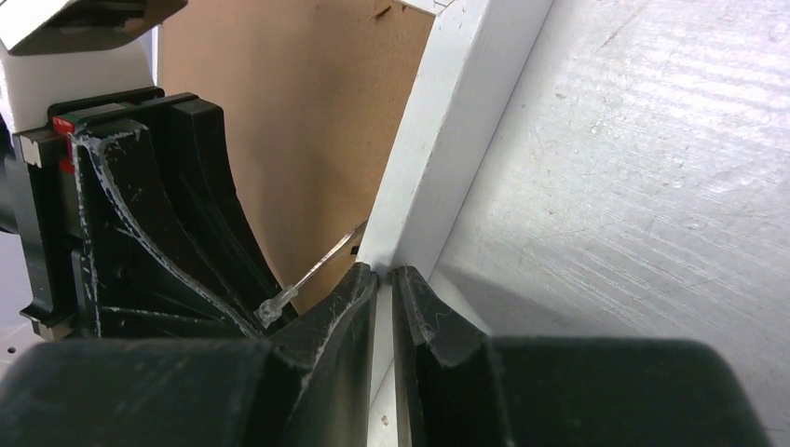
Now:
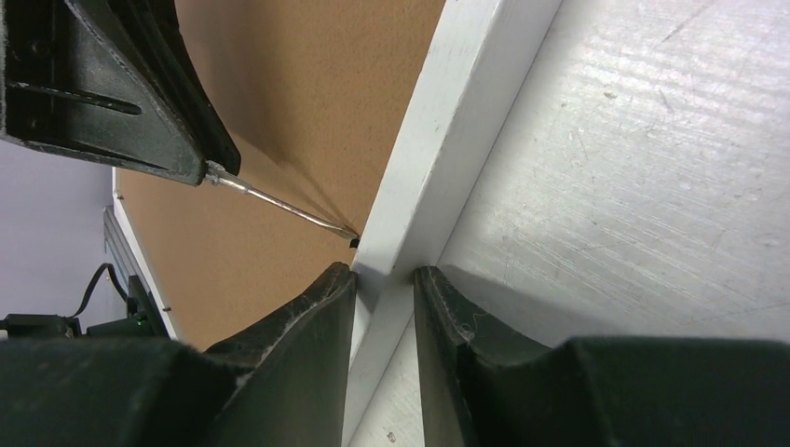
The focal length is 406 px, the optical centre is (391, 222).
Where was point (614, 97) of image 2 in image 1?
[564, 97]
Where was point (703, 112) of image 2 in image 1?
[636, 108]
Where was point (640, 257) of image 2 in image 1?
[588, 243]
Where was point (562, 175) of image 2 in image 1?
[523, 169]
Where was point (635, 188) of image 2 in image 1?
[583, 179]
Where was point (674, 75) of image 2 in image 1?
[611, 77]
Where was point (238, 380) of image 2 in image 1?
on the gripper
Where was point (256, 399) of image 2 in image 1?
on the gripper
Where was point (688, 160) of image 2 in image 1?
[625, 152]
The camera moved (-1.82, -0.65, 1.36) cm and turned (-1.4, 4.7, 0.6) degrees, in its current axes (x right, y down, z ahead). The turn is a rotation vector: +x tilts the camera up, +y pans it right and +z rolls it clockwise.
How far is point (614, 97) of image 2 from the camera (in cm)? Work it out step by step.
In image 1: (564, 97)
Lens distortion: small
Without the rotation = (564, 97) rotated by (1.4, -4.7, -0.6) degrees = (526, 88)
Shift in x = 526 - 614 = -88 px
Pixels from centre = 526 - 391 = 135 px
Depth = (focal length · move right - pixels from centre · move ahead) / shift = (406 · (-1.82) - 135 · 1.36) / (-88) = (-738.92 - 183.6) / (-88) = -922.52 / (-88) = 10.5 cm
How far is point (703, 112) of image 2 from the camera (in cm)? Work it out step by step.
In image 1: (636, 108)
Lens distortion: small
Without the rotation = (636, 108) rotated by (1.4, -4.7, -0.6) degrees = (593, 100)
Shift in x = 593 - 703 = -110 px
Pixels from centre = 593 - 391 = 202 px
Depth = (focal length · move right - pixels from centre · move ahead) / shift = (406 · (-1.82) - 202 · 1.36) / (-110) = (-738.92 - 274.72) / (-110) = -1013.64 / (-110) = 9.2 cm
